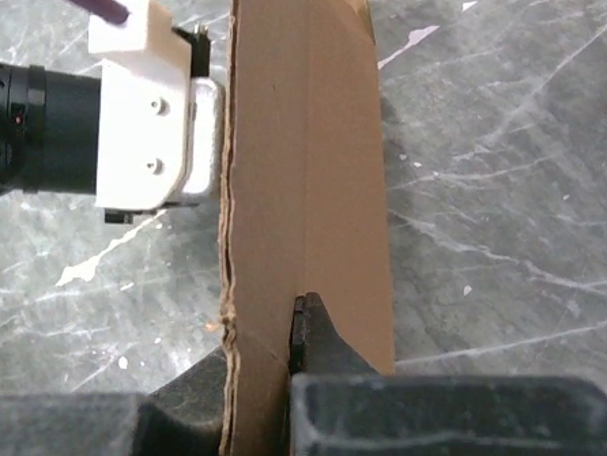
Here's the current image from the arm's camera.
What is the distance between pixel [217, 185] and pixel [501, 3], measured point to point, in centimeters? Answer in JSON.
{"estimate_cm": 27}
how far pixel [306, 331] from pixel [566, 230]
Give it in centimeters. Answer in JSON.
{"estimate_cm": 23}
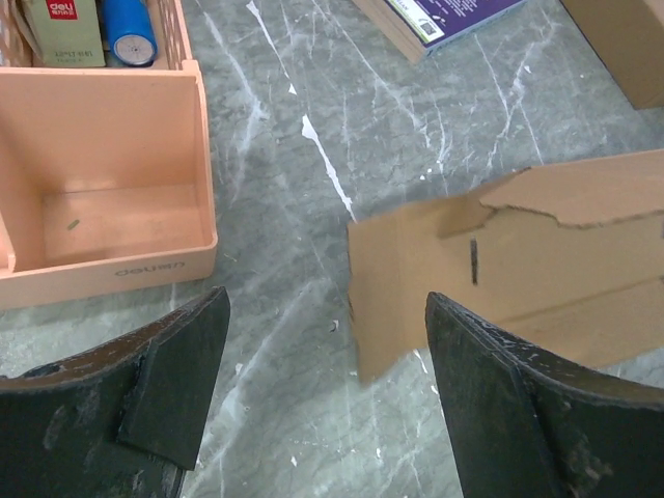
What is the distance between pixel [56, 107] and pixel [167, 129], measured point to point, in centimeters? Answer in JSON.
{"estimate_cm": 5}
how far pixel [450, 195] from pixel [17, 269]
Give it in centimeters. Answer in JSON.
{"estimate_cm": 27}
